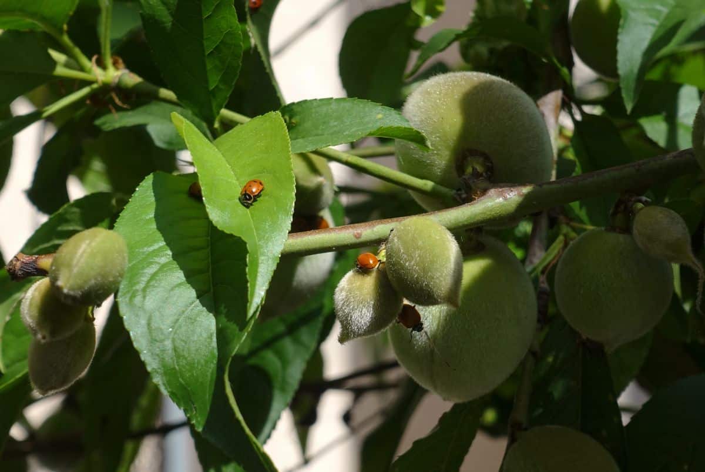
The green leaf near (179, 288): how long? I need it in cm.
Approx. 5.1 centimetres.
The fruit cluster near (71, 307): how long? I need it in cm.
Approx. 3.3 centimetres.
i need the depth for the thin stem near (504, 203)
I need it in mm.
Approx. 253 millimetres.
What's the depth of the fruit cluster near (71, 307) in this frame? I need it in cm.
Approx. 23.1 centimetres.
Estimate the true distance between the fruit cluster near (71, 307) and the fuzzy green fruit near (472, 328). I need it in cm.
Approx. 9.0 centimetres.
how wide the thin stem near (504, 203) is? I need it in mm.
Approx. 6 millimetres.
